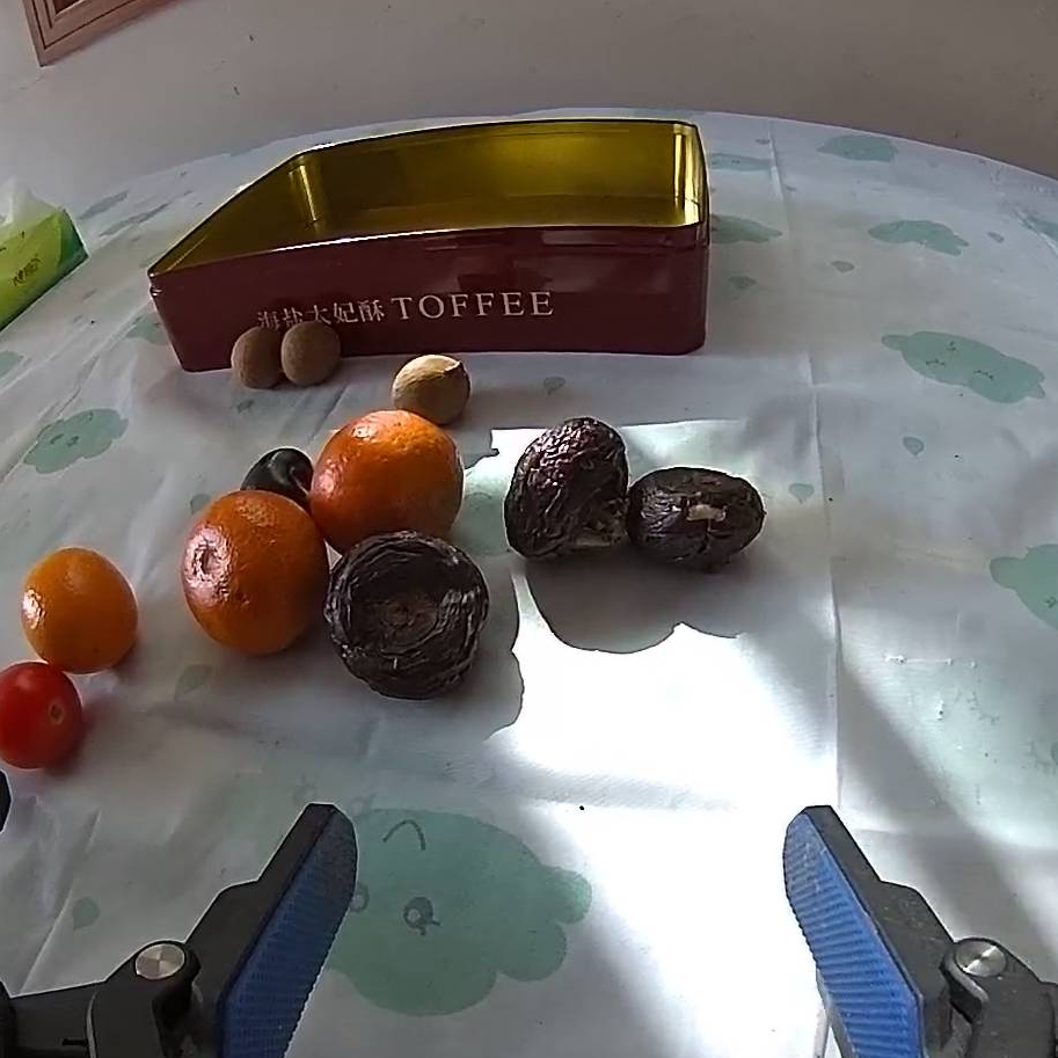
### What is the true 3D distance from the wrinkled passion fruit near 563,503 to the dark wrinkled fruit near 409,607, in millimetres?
around 44 mm

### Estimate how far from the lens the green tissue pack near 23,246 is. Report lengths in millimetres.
around 361 mm

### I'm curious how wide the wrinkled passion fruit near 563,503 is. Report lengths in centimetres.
around 2.9 cm

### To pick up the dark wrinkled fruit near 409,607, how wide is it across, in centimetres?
around 3.6 cm

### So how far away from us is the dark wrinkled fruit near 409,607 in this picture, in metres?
around 0.156 m

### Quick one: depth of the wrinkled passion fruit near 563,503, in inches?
around 6.6 in

